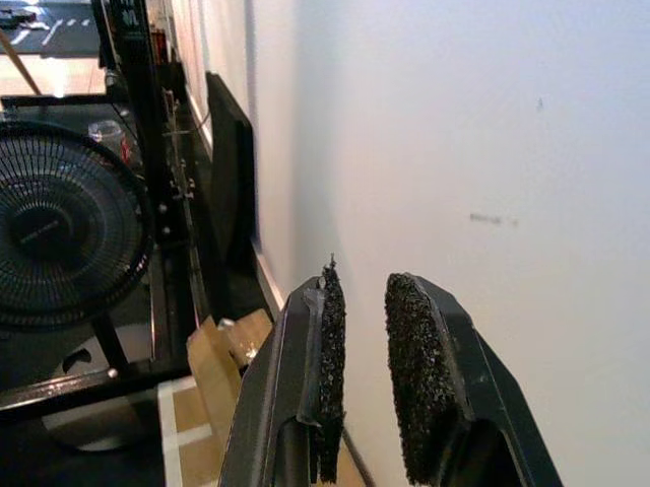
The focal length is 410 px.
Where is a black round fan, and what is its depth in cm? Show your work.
Location: (75, 213)
Endpoints: (76, 134), (76, 323)
Size in the image = 323 - 134 = 189 px
Physical size ≈ 31.2 cm
Depth = focal length · physical size / size in the image = 410 · 31.2 / 189 = 67.7 cm
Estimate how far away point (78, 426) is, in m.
0.856
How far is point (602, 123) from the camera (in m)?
0.235
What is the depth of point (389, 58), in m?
0.416
